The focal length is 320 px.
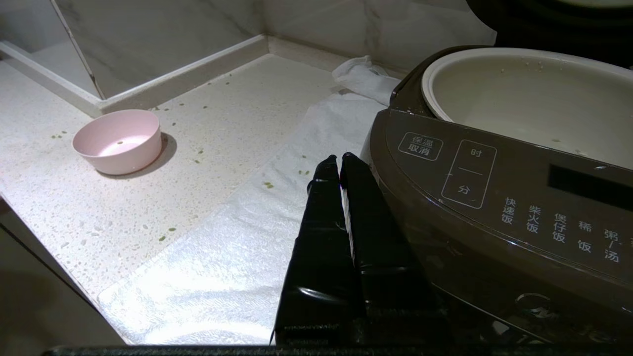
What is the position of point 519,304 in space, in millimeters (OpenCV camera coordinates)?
(100, 61, 156)

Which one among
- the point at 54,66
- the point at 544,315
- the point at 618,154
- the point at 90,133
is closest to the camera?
the point at 544,315

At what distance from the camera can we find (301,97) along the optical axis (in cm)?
62.1

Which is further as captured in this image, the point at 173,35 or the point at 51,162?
the point at 173,35

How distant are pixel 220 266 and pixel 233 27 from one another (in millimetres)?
559

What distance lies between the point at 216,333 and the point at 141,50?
1.657ft

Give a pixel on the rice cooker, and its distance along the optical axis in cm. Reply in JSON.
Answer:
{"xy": [499, 198], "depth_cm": 16.2}

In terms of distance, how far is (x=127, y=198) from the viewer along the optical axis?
0.44m

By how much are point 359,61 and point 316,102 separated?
0.373 ft

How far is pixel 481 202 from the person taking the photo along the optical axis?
16.1cm

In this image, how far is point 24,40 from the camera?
0.60 metres

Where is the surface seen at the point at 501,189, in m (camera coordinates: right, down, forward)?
(0.096, 0.005, 0.166)

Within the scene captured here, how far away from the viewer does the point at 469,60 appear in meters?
0.34

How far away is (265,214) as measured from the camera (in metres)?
0.40

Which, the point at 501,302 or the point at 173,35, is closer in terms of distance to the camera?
the point at 501,302

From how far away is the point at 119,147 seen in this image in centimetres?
51.8

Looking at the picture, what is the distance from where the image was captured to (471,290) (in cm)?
16.8

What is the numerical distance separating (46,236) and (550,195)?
515 mm
